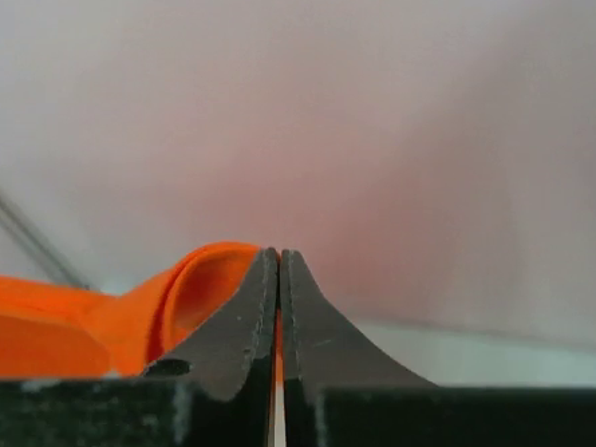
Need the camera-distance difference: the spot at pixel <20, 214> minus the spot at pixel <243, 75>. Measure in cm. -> 27.8 centimetres
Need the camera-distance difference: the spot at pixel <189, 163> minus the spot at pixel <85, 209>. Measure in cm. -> -12.0 centimetres
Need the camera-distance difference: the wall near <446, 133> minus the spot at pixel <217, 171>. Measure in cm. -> -11.6 centimetres
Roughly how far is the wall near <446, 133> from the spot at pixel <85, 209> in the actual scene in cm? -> 48.1 centimetres
